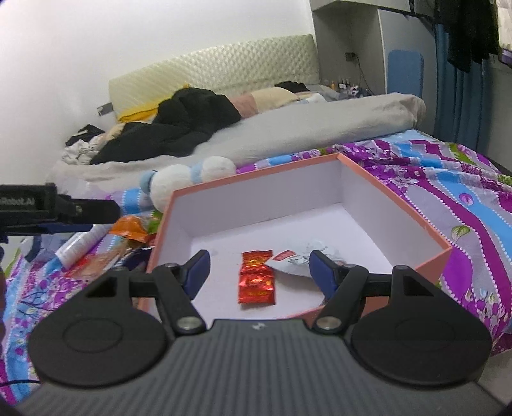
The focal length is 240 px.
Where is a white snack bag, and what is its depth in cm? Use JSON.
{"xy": [293, 264], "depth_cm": 31.8}
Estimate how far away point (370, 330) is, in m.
0.050
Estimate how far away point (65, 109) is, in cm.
145.9
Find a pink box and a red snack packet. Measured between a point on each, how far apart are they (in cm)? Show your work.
Pink box: pixel (397, 205), depth ≈ 29.0 cm
Red snack packet: pixel (257, 282), depth ≈ 34.6 cm
Difference across the image ≈ 22.7 cm
Depth difference = 34.6 - 29.0 = 5.6 cm
Total distance = √(difference across the image² + depth difference²) = √(22.7² + 5.6²) = 23.4 cm
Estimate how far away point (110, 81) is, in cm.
157.4
